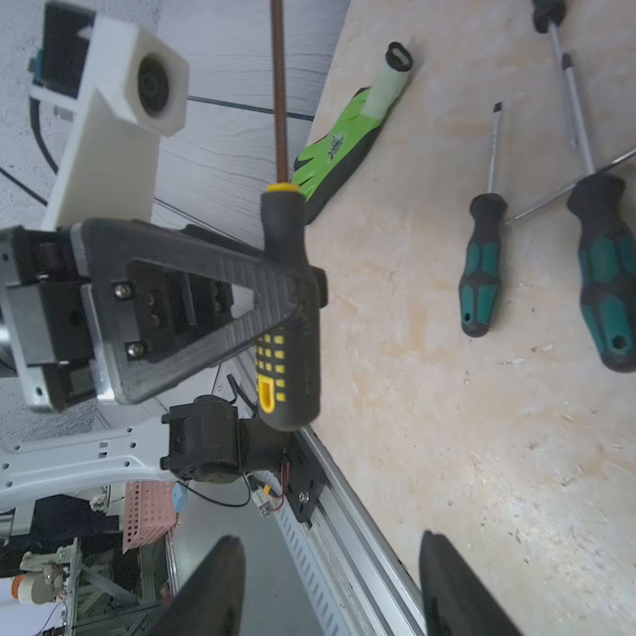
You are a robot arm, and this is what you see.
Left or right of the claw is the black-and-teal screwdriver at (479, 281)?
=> right
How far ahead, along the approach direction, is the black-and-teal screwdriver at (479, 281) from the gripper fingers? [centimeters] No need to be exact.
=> 18 centimetres
